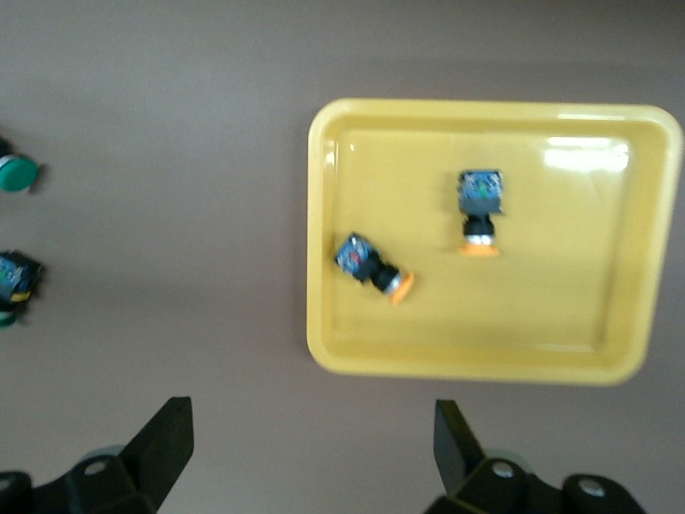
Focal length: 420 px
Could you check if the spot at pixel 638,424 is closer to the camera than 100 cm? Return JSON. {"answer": true}
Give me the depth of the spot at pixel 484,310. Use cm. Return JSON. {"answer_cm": 43.0}
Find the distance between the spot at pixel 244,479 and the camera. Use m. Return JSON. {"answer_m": 0.484}
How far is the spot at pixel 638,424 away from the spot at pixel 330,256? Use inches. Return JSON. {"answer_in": 14.9}
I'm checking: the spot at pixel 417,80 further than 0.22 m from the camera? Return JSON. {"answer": true}
